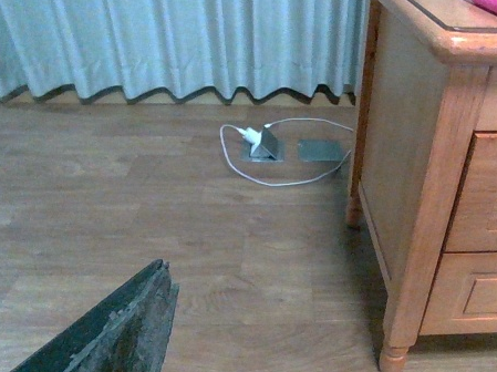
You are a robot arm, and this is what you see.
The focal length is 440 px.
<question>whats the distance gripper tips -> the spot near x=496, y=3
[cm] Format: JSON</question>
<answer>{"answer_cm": 38.7}</answer>
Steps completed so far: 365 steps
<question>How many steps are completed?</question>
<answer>365 steps</answer>
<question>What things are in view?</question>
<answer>Curtain, wooden cabinet, white cable, plug, floor outlet box, dark gripper</answer>
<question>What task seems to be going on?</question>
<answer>Unclear; perhaps moving across a room</answer>
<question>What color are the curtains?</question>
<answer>Light blue</answer>
